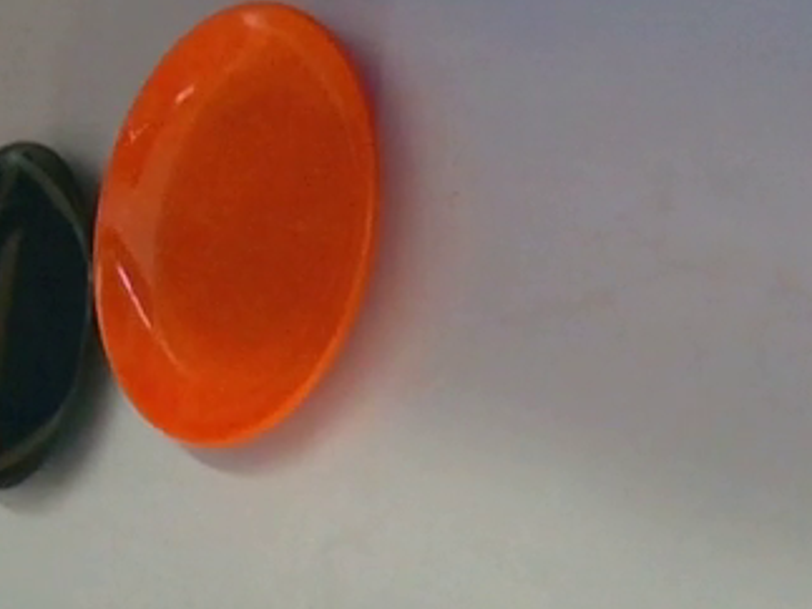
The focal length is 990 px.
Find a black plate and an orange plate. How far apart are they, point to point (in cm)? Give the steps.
Black plate: pixel (3, 353), depth ≈ 43.1 cm
Orange plate: pixel (240, 189), depth ≈ 34.6 cm
Offset in the image plane ≈ 14.0 cm
Depth offset = 43.1 − 34.6 = 8.5 cm
Straight-line distance = √(offset in the image plane² + depth offset²) = √(14.0² + 8.5²) = 16.4 cm
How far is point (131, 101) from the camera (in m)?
0.406
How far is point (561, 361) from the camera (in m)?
0.266
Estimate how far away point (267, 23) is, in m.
0.327
